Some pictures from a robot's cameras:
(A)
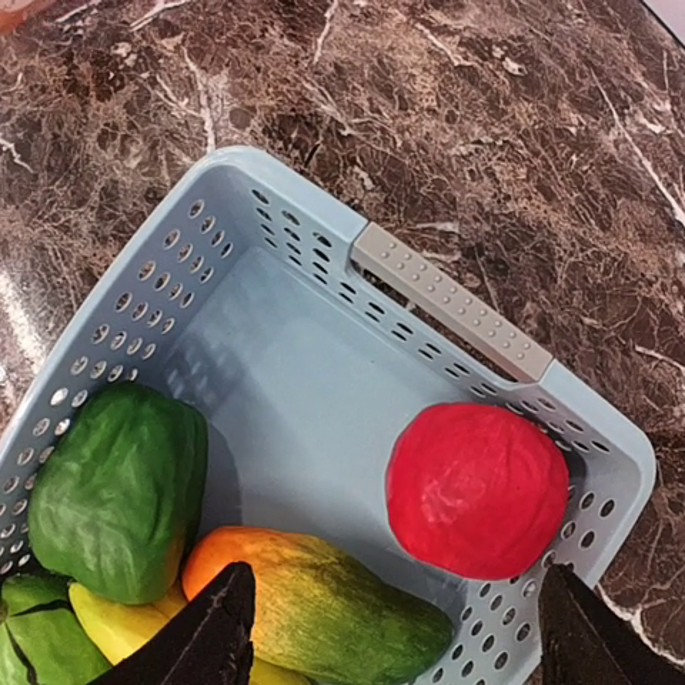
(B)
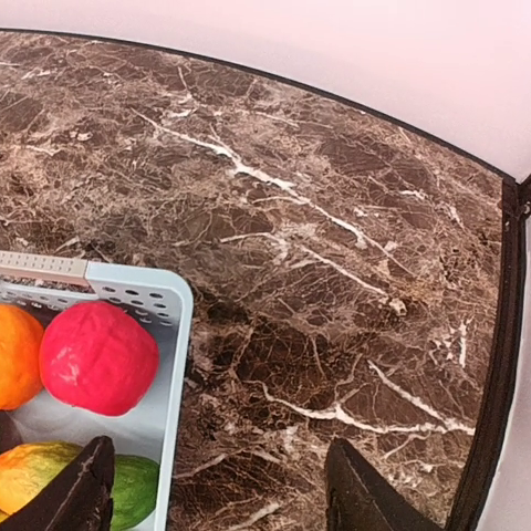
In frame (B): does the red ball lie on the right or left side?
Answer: left
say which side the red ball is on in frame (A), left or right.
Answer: right
